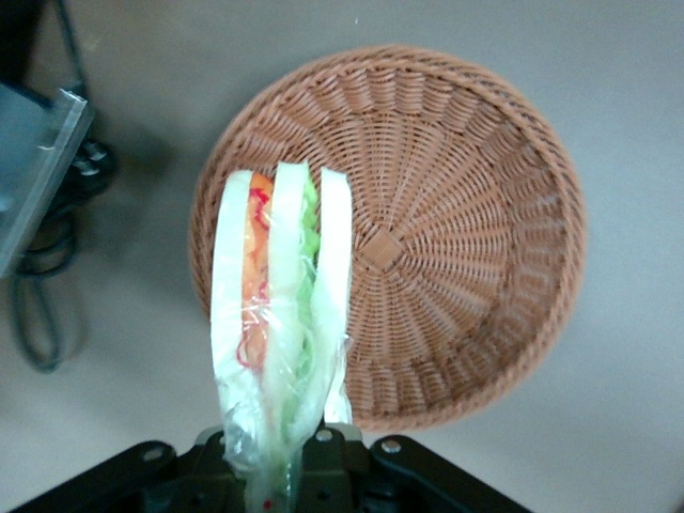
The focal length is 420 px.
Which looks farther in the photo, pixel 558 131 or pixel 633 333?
pixel 633 333

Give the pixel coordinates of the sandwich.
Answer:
(279, 310)

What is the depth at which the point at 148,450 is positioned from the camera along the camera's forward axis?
10.7 centimetres

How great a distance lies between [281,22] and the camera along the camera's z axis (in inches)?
12.83

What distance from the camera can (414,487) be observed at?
3.72 inches

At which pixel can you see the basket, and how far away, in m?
(428, 204), 0.334 m

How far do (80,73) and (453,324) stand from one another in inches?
14.90

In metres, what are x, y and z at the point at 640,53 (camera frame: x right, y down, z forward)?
(0.227, -0.160, 0.317)

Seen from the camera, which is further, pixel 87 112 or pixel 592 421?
pixel 592 421

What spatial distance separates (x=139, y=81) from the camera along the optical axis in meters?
0.34

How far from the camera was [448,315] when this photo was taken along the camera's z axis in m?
0.36

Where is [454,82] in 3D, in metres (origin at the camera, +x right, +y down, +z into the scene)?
(0.074, -0.121, 0.278)

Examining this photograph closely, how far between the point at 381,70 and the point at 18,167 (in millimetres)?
273

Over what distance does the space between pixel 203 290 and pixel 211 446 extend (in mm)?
229

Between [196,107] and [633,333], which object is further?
[633,333]

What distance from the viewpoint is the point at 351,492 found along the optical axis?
8.8cm

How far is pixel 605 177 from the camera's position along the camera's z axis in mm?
339

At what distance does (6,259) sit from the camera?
0.975 feet

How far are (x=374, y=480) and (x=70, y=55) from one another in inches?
15.78
